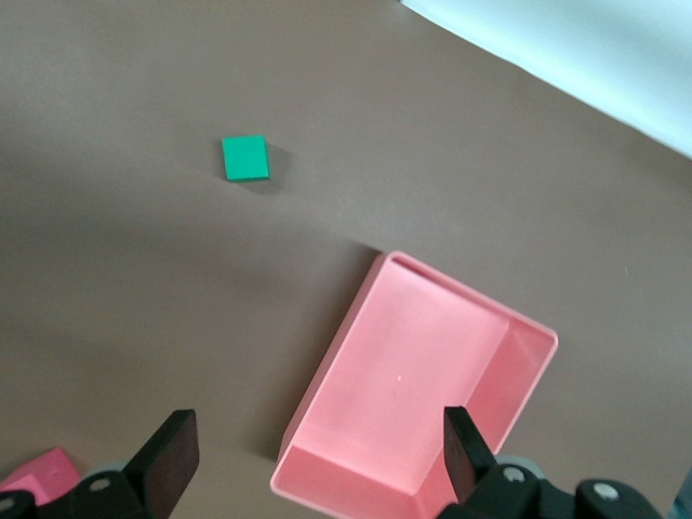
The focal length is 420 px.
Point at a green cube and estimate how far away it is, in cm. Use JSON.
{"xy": [245, 157], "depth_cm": 49.4}
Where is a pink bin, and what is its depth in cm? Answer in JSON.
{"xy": [424, 345], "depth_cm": 59.4}
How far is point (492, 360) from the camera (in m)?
0.602
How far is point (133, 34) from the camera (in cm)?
50.9
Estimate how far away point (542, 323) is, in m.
0.611
